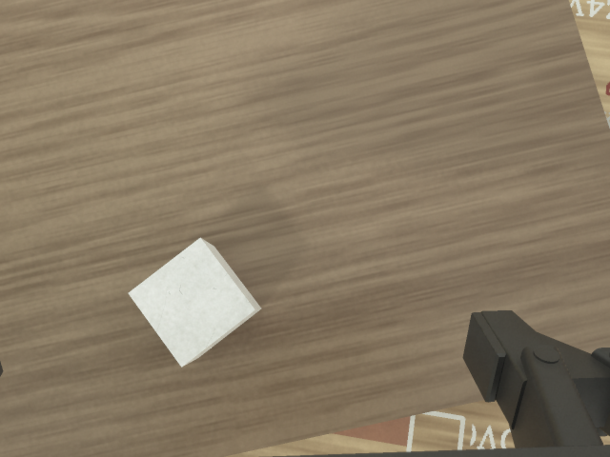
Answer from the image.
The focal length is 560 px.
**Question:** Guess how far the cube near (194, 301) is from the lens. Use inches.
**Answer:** The cube near (194, 301) sits about 7.6 inches away.

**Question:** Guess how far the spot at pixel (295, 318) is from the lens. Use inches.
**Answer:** The spot at pixel (295, 318) sits about 8.8 inches away.

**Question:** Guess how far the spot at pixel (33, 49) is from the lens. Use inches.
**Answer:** The spot at pixel (33, 49) sits about 9.4 inches away.

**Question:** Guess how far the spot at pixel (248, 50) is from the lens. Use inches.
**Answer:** The spot at pixel (248, 50) sits about 9.4 inches away.

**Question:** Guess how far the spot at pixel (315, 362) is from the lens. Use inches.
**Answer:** The spot at pixel (315, 362) sits about 8.7 inches away.

